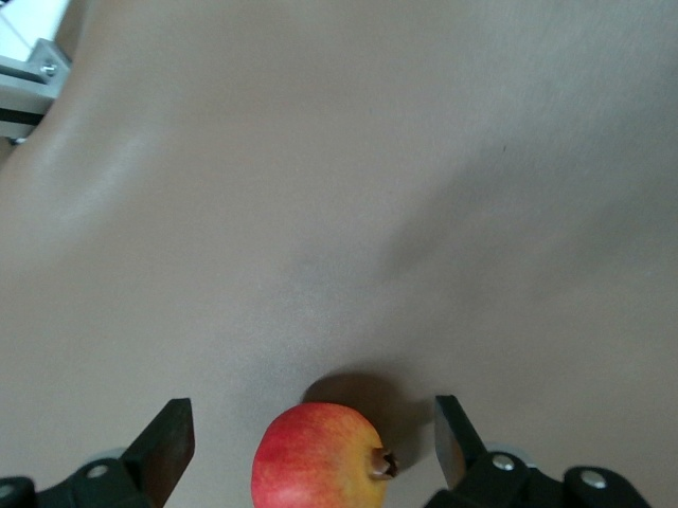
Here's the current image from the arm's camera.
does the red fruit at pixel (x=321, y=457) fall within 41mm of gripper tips Nope.
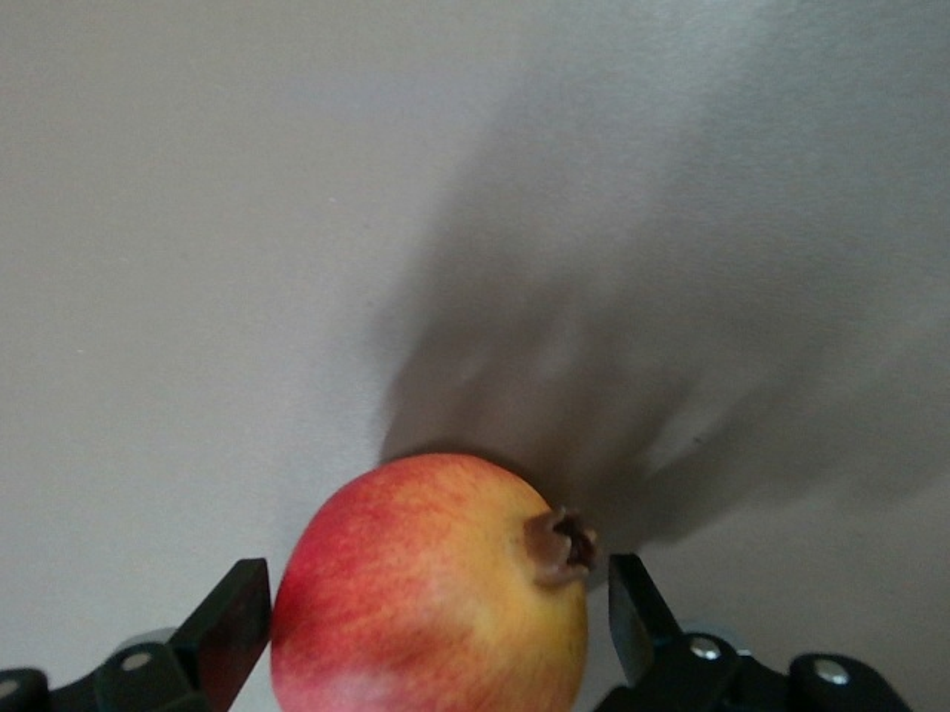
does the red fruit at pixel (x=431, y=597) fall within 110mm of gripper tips Yep.
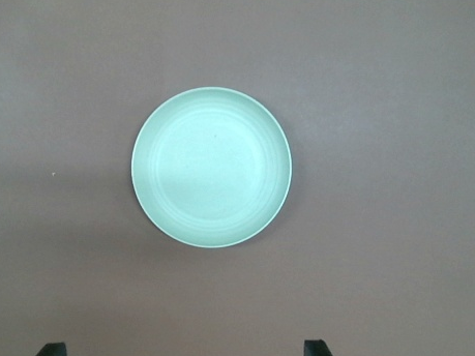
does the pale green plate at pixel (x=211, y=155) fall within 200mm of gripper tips Nope.
